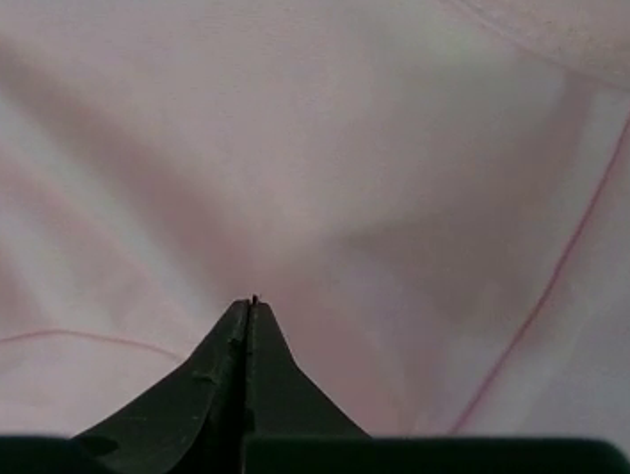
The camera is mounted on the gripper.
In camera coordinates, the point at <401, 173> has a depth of 6 in.
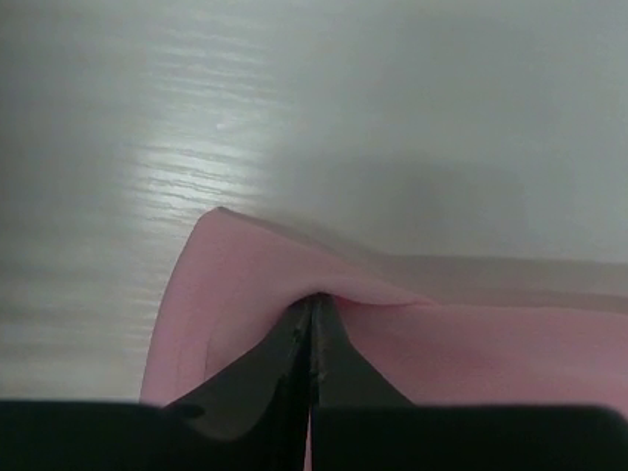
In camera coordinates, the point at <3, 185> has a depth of 6 in.
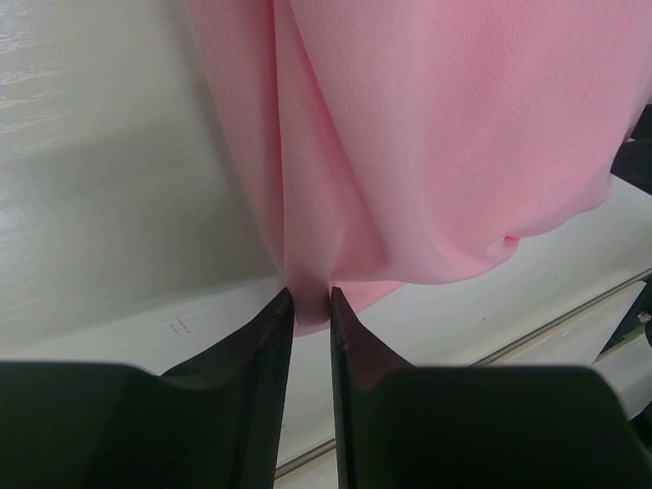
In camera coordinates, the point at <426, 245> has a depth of 6 in.
